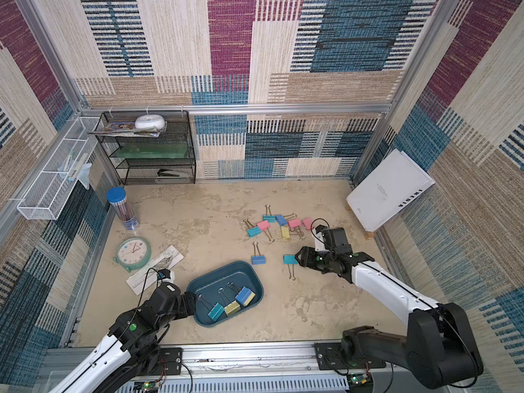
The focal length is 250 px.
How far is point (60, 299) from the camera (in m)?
0.833
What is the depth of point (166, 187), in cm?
120.5
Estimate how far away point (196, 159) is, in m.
1.166
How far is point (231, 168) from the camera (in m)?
1.215
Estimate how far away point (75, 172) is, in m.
0.773
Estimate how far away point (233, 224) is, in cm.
106.7
